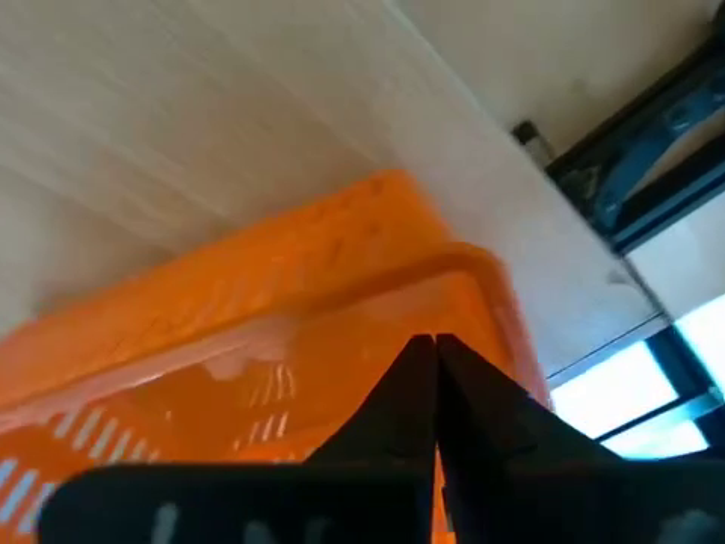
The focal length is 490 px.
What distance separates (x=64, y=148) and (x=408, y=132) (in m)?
0.076

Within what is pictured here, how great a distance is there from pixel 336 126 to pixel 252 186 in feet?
0.084

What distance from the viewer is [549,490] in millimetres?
48

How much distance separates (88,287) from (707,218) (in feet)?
1.022

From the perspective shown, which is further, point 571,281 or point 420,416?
point 571,281

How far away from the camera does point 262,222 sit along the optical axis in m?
0.124

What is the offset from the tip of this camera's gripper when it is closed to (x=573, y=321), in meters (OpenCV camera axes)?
(0.049, -0.003, 0.039)

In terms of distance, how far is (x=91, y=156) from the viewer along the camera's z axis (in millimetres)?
111

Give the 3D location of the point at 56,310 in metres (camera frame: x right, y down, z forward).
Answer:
(-0.088, 0.011, 0.145)

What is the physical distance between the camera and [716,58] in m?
0.225

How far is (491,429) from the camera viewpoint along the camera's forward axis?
0.064 metres

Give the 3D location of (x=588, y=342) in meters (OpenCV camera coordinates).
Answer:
(0.074, 0.023, 0.155)

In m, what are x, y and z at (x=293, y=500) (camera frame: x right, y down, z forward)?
(-0.005, 0.016, 0.034)

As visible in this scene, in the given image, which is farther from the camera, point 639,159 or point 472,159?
point 639,159

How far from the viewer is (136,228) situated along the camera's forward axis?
12.4 centimetres

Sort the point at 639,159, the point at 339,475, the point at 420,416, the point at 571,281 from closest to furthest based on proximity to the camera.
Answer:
the point at 339,475
the point at 420,416
the point at 571,281
the point at 639,159

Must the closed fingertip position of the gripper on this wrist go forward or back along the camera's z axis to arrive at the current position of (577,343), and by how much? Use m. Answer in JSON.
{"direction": "forward", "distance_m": 0.046}

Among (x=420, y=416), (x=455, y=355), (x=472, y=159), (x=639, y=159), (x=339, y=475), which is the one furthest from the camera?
(x=639, y=159)

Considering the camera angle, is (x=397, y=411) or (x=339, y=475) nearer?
(x=339, y=475)

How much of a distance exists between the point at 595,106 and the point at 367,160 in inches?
7.72

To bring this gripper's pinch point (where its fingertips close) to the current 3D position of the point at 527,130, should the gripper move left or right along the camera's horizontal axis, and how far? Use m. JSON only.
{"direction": "right", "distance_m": 0.073}

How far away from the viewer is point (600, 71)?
0.787 feet

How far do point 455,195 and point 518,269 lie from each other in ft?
0.105

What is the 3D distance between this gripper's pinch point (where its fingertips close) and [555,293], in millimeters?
52

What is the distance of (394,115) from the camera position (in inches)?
4.09

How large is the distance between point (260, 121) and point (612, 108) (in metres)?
0.220

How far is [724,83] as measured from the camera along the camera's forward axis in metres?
0.225
